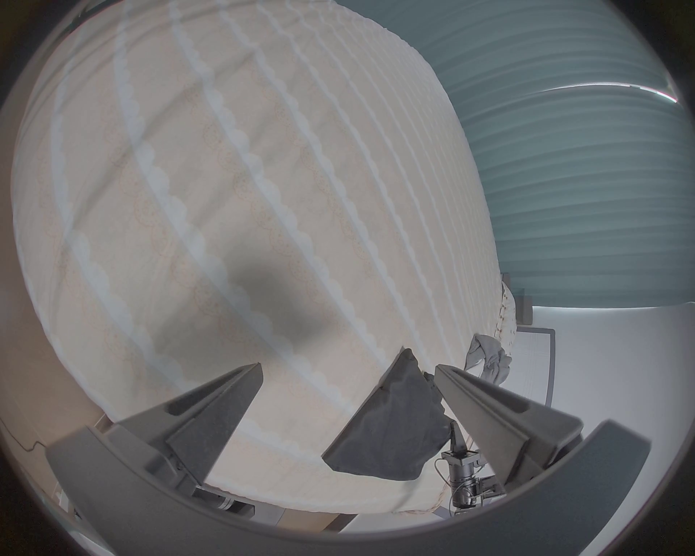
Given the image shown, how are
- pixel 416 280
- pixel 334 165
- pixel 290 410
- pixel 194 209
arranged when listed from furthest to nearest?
pixel 416 280 → pixel 334 165 → pixel 290 410 → pixel 194 209

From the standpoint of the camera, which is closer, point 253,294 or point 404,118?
point 253,294

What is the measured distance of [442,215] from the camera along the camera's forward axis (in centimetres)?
38.9

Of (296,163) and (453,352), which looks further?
(453,352)

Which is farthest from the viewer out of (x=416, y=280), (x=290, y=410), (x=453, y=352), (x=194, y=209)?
(x=453, y=352)

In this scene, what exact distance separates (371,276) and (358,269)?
0.94 inches

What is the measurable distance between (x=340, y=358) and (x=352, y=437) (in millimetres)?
113

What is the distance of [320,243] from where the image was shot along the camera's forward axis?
185mm

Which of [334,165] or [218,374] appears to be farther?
[334,165]

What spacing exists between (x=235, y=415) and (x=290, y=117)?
25.0cm

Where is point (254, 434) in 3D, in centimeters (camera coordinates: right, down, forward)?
(-8.4, 14.4, 13.0)

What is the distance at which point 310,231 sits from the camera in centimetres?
17.8

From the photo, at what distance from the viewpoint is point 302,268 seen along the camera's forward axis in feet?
0.564

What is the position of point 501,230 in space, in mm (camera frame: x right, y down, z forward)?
(1226, -375, 1203)

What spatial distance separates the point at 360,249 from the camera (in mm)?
220

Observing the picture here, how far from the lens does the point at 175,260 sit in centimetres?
10.4

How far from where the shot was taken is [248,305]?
0.139 meters

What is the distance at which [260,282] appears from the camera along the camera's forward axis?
5.78 inches

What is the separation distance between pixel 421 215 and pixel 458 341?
36.2cm

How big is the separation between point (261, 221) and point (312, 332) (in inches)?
4.39

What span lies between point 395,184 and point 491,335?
3.320 ft

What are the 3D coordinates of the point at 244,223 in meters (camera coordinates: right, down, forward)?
(-0.083, -0.044, 0.138)

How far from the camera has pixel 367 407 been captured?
0.216 m
